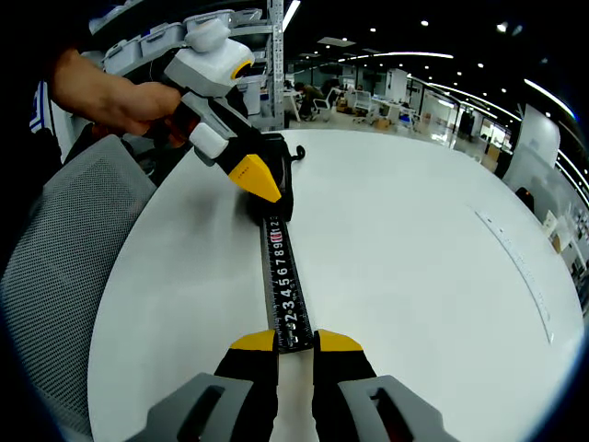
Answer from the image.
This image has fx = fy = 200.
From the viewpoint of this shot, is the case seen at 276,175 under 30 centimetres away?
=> Yes
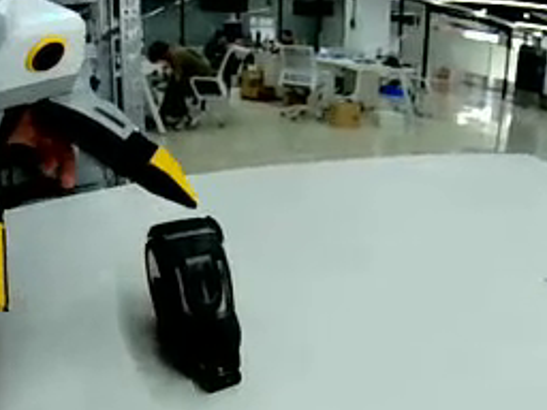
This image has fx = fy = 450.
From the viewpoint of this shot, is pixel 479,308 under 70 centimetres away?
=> Yes
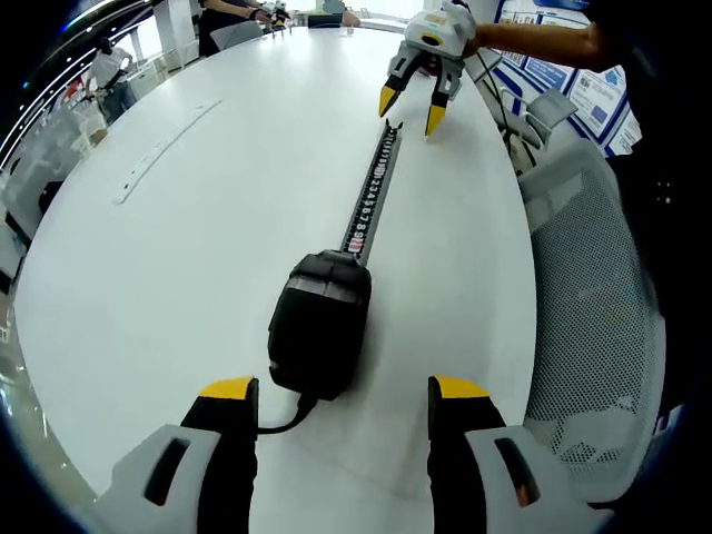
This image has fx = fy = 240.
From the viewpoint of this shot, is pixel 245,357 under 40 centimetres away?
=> Yes
